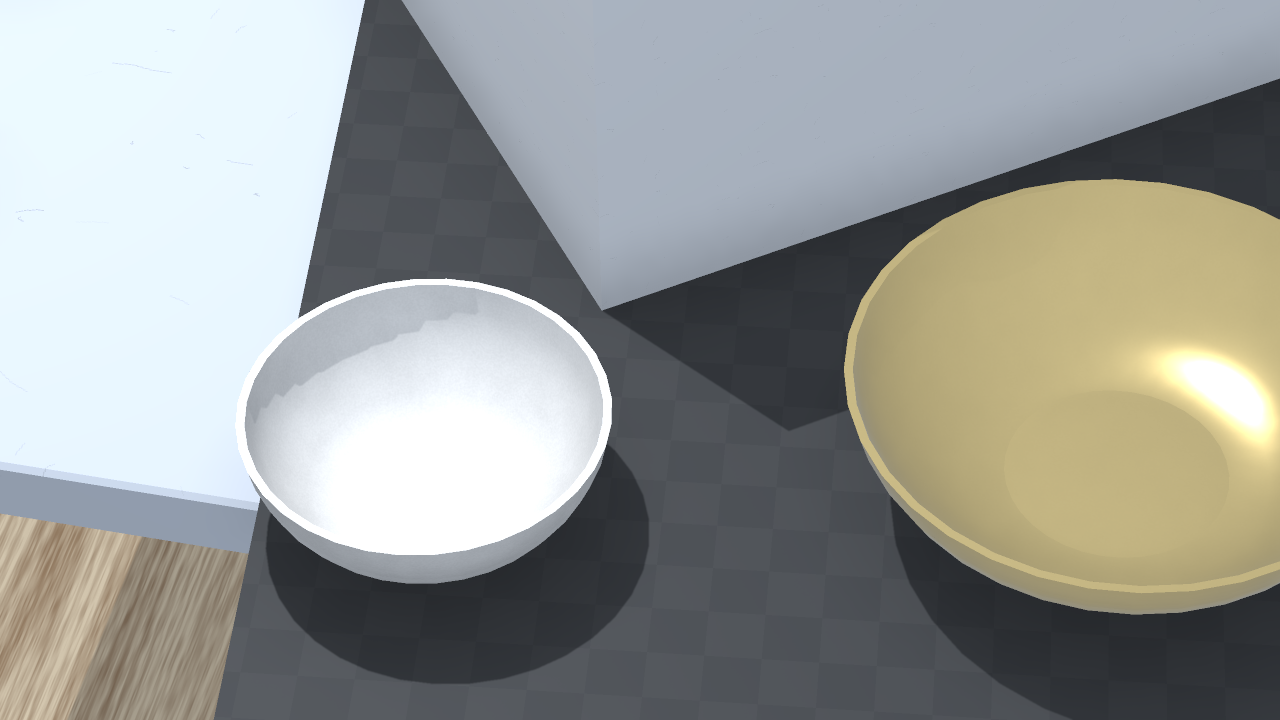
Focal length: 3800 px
Operator: Please estimate how far the bowl @ (1084, 393) lies from the spot at pixel (1149, 452).
Robot: Approx. 0.03 m
Operator: What's the length of the vector from the spot at pixel (1096, 246) to the spot at pixel (440, 294)?
Robot: Approx. 0.23 m
Operator: Can you tell how far the bowl @ (1084, 393) is from the camera?
Robot: Approx. 1.33 m
Operator: For this image, determine the depth of the spot at pixel (241, 570).
Robot: Approx. 2.22 m
Operator: What's the z-distance of the spot at pixel (1096, 246) from the camera?
Robot: Approx. 1.34 m
